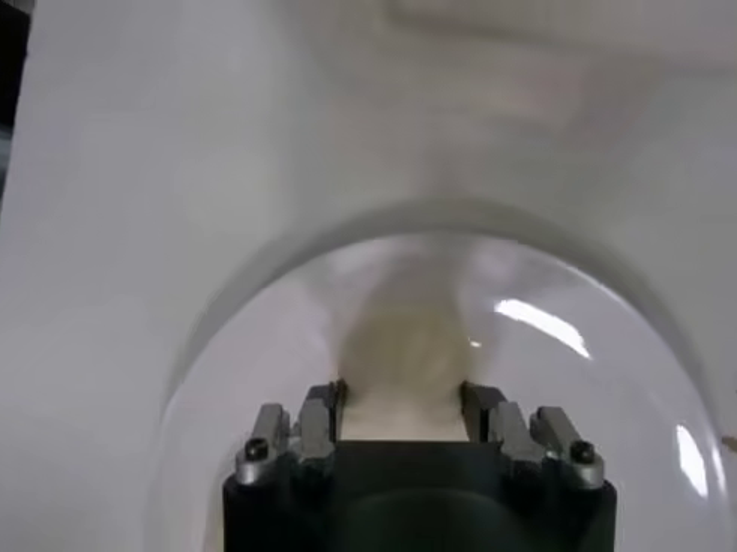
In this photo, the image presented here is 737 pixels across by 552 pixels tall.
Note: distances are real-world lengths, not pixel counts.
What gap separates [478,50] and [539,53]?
37 mm

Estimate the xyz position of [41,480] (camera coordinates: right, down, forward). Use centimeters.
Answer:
(-19.2, 12.0, 29.2)

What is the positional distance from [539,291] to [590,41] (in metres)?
0.155

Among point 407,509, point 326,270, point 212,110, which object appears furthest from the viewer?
point 212,110

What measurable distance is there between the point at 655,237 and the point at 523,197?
8.2cm

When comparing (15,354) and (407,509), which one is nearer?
(407,509)

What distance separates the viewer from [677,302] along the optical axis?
289 mm

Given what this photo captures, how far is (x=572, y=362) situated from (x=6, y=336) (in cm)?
33.0

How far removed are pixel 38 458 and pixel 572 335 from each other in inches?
12.51

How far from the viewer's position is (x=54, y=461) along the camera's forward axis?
0.958 feet

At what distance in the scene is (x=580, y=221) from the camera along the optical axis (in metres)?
0.291

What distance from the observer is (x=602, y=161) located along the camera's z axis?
0.292 meters

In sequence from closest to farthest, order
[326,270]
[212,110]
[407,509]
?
[407,509] → [326,270] → [212,110]

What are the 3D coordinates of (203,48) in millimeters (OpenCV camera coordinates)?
(-98, -135, 297)

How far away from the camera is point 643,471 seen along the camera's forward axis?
0.279 m

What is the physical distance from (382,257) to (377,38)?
133 millimetres

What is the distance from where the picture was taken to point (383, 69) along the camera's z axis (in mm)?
295

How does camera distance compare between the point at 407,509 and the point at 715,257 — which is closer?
the point at 407,509

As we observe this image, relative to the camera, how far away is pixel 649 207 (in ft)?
0.954

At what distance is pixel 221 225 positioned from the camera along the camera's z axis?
294 millimetres

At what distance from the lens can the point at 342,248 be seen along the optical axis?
266 mm

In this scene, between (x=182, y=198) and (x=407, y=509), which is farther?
(x=182, y=198)

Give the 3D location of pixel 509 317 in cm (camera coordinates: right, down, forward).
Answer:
(8.0, 2.3, 28.0)
